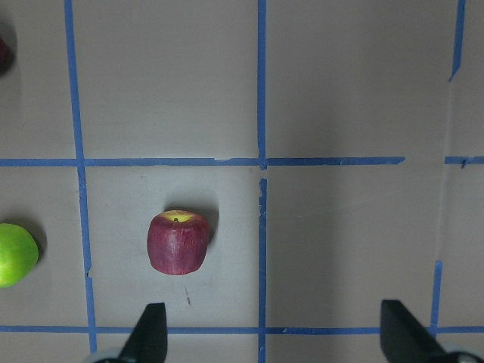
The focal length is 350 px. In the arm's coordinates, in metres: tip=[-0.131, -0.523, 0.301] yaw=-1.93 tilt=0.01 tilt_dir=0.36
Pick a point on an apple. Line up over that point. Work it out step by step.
Apple: pixel (178, 234)
Where the gripper would land: (256, 201)
Error right in the image ~ -0.092 m
Error up in the image ~ -0.026 m
Image right, in the arm's axes = (cos(yaw), sin(yaw)) = (cos(-1.93), sin(-1.93)) = (-0.352, -0.936)
Image up, in the arm's axes = (-sin(yaw), cos(yaw)) = (0.936, -0.352)
Move = error right * image right + error up * image up = -0.092 * (-0.352, -0.936) + (-0.026) * (0.936, -0.352) = (0.008, 0.095) m
Target = tip + move = (-0.131, -0.523) + (0.008, 0.095) = (-0.123, -0.428) m
Length of the move = sqrt(0.008**2 + 0.095**2) = 0.095 m
Lined up already (within 0.02 m)? 0.095 >= 0.02, so no
